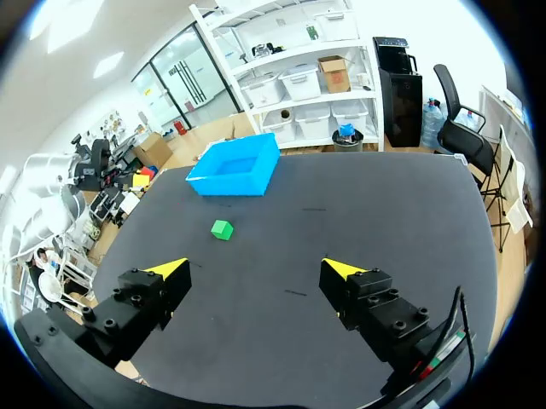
(1) Can the hand, opened 2.8 centimetres, get around the green cube at 223,228? Write 1 for yes and 0 for no.
Solution: 0
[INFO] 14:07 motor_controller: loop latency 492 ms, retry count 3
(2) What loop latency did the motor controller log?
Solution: 492 ms
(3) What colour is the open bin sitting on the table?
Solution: Bright blue
(4) Looking at this photo, what's the depth of the box at 236,167? I need it in cm.
Solution: Around 54.0 centimetres.
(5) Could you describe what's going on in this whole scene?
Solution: Two dark gripper arms with yellow tips reach over a dark table that holds a small cube and an open plastic bin. Behind it is a bright room with white shelves of storage containers, a black office chair and a cluttered work area on the left.
